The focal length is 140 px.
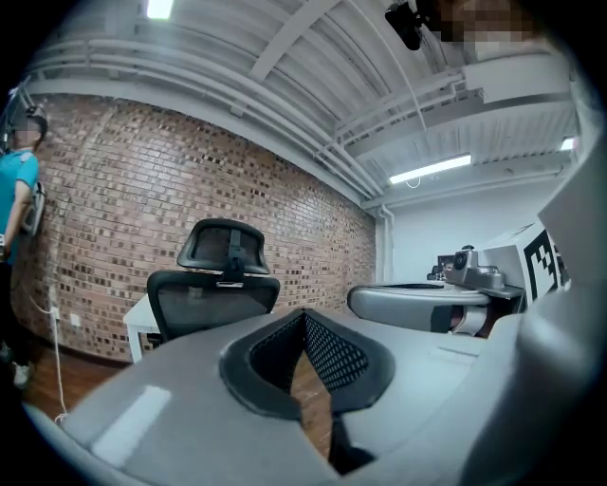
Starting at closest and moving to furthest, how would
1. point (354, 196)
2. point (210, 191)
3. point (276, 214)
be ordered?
point (210, 191) < point (276, 214) < point (354, 196)

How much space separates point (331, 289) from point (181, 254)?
194.4cm

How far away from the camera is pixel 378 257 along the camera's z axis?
312.1 centimetres

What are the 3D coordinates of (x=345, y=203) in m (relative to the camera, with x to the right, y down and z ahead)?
(0.751, -0.672, 2.437)

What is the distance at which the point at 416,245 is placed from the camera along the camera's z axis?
2.456 meters

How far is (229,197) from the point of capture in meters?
1.173

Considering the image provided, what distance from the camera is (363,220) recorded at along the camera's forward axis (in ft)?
9.426

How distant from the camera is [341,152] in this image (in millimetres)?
1615

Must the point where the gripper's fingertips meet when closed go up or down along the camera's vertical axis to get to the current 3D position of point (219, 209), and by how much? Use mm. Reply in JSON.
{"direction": "up", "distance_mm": 329}

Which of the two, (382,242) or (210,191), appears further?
(382,242)

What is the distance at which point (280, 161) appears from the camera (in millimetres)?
1566

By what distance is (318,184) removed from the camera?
6.506ft

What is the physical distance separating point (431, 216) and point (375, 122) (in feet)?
7.109

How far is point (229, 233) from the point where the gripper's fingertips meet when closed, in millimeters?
445

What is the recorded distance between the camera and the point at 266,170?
143.5 centimetres

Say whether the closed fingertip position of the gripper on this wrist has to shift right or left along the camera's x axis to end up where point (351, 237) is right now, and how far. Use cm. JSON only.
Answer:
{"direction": "right", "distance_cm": 84.7}

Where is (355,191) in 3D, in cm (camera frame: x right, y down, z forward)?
(102.2, -99.2, 264.6)

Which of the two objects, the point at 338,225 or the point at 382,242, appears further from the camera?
the point at 382,242

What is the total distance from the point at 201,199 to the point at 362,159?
7.111 ft

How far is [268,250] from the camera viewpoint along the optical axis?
140.3 centimetres

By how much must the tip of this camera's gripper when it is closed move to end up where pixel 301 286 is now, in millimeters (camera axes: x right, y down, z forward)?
(-35, 477, 1531)

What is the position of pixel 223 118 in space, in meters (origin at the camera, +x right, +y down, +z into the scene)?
(-0.834, -1.286, 1.093)

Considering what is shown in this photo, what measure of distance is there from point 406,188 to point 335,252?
6.277 ft

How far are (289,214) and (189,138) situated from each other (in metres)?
1.274

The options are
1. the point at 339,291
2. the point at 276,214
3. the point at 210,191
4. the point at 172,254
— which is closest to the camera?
the point at 172,254

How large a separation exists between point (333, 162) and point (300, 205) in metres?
0.843

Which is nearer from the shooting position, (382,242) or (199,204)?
(199,204)
